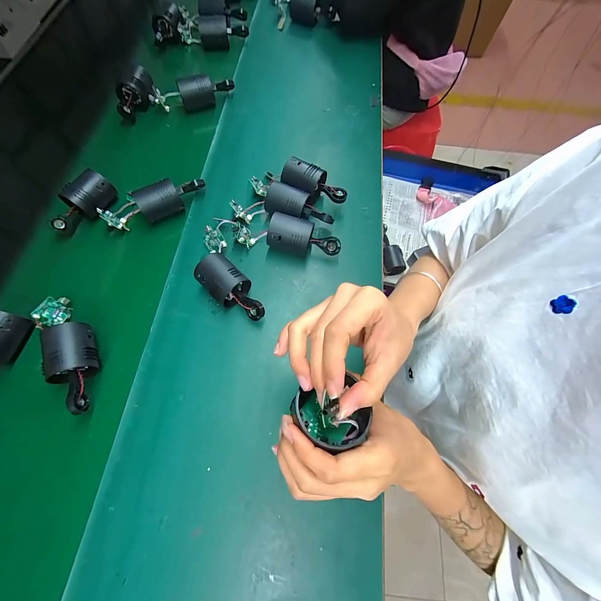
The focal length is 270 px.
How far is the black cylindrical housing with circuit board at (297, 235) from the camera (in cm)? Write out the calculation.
Endpoints: (264, 231), (340, 250)
True size ≈ 12.6 cm
Apparent size = √((340 − 264)² + (250 − 231)²) = 78 px
Distance from the camera = focal length × true size ÷ apparent size = 270 × 12.6 ÷ 78 = 43.6 cm
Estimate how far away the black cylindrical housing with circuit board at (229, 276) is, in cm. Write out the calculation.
Endpoints: (221, 220), (261, 319)
True size ≈ 16.1 cm
Apparent size = √((261 − 221)² + (319 − 220)²) = 107 px
Distance from the camera = focal length × true size ÷ apparent size = 270 × 16.1 ÷ 107 = 40.6 cm
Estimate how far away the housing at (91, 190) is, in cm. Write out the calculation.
Endpoints: (71, 207), (103, 175)
True size ≈ 7.6 cm
Apparent size = √((103 − 71)² + (207 − 175)²) = 45 px
Distance from the camera = focal length × true size ÷ apparent size = 270 × 7.6 ÷ 45 = 45.6 cm
